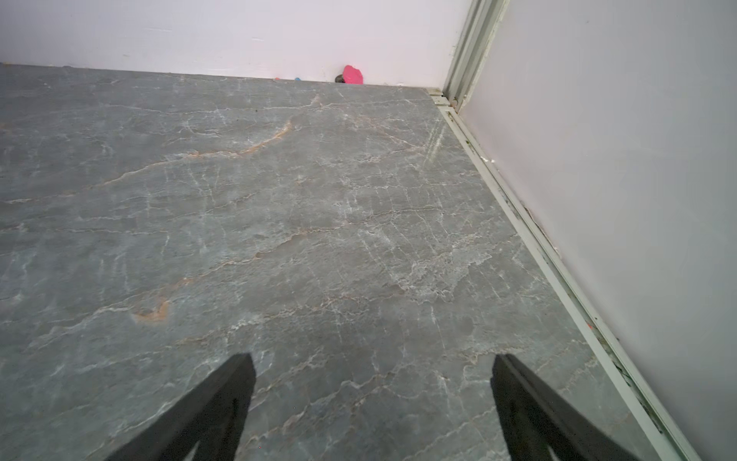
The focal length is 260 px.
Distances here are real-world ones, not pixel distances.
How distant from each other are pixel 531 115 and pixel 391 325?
30.7 cm

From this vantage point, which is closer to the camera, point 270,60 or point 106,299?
point 106,299

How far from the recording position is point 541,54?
31.1 centimetres

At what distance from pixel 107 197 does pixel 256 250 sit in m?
0.131

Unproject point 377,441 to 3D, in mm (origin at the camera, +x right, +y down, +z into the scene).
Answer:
(4, 116, 147)

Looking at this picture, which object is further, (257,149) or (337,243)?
(257,149)

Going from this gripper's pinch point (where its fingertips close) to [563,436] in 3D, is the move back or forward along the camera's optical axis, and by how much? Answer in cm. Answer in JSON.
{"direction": "back", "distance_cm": 3.2}

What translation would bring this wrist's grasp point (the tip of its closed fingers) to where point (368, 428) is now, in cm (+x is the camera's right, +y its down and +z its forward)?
(-0.1, 6.0, 5.5)

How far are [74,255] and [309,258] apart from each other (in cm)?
16.1

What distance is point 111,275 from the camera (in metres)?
0.176

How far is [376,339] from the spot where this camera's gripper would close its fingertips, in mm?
88

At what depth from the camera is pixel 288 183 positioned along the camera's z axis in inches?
9.90

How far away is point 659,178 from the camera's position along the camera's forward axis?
0.219 meters

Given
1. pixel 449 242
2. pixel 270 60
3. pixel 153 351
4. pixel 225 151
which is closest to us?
pixel 153 351

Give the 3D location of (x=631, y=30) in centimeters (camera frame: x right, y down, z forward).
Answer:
(24.0, -16.6, 23.6)

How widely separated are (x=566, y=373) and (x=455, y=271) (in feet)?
0.329

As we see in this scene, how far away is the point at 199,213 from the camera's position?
0.707 ft

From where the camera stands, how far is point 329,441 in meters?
0.144

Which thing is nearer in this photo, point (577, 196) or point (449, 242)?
point (449, 242)

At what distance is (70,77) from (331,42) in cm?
30.7

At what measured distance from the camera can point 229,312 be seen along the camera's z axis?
0.572 ft

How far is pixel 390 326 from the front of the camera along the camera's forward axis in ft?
0.613

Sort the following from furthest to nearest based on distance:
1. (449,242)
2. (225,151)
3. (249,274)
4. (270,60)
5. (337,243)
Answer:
(270,60) → (225,151) → (449,242) → (337,243) → (249,274)

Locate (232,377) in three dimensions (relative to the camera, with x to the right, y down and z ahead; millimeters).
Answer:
(-44, 46, 83)

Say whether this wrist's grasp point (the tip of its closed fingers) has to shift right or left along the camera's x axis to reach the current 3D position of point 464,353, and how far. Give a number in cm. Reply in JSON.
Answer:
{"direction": "right", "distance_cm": 6.7}

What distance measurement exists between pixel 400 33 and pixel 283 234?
0.324m

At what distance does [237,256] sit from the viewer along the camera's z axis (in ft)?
0.651
